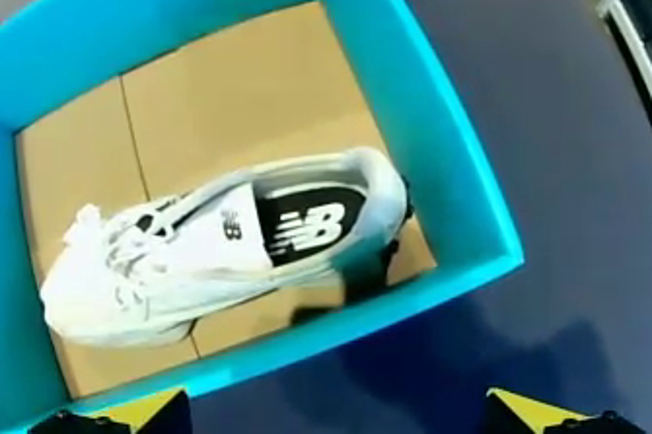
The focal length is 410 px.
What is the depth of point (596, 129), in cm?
36.0
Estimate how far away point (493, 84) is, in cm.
36.1
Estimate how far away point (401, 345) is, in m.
0.328
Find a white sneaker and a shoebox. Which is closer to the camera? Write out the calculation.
White sneaker: pixel (158, 265), depth ≈ 23.5 cm
Shoebox: pixel (201, 22), depth ≈ 32.5 cm
Comparison: 23.5 < 32.5
Answer: white sneaker
